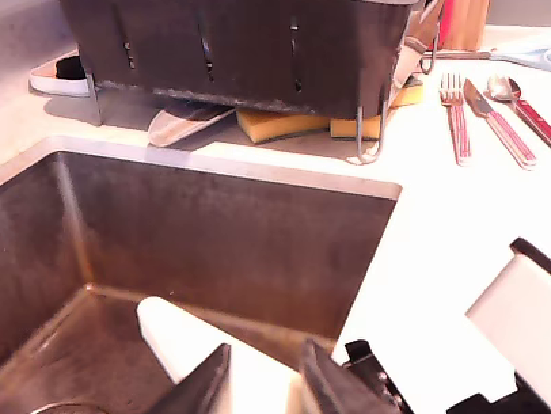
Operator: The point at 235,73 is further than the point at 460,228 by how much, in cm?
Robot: 9.8 cm.
